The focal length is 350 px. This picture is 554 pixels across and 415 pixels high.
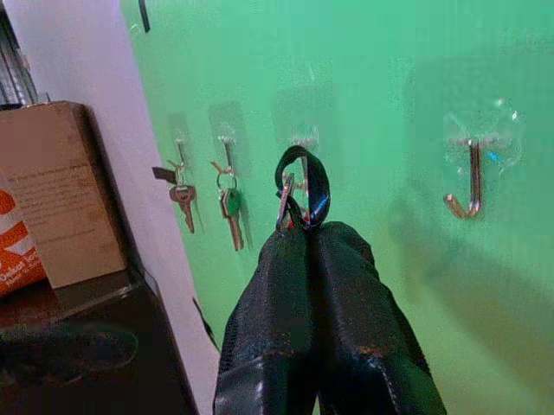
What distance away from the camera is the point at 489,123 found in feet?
0.306

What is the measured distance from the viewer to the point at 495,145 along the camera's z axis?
0.307 feet

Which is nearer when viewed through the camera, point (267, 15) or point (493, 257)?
point (493, 257)

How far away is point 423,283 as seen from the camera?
0.124 metres

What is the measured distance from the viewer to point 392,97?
0.371 ft

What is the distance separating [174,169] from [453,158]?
291 mm

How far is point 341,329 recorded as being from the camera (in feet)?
0.198

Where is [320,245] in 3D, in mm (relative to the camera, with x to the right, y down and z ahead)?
(10, 10, 83)

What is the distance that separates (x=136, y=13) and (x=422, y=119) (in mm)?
301

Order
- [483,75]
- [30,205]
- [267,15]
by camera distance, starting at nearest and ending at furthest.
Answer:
[483,75]
[267,15]
[30,205]

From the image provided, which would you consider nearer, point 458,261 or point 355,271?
point 355,271

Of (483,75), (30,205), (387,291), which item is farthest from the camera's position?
(30,205)

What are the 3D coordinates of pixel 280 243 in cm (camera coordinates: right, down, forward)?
(0.1, 0.9, 8.1)

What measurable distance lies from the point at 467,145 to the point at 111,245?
89.2cm

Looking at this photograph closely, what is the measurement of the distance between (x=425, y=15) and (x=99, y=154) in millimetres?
844

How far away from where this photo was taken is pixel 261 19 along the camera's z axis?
15.5 cm

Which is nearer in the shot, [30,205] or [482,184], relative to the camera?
[482,184]

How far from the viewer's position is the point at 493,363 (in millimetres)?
112

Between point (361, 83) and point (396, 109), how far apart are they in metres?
0.017

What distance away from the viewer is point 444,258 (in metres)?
0.115

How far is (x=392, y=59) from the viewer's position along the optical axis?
4.30 inches

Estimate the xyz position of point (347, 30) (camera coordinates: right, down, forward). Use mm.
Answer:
(24, -59, 119)

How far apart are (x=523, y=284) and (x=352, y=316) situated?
0.067 meters
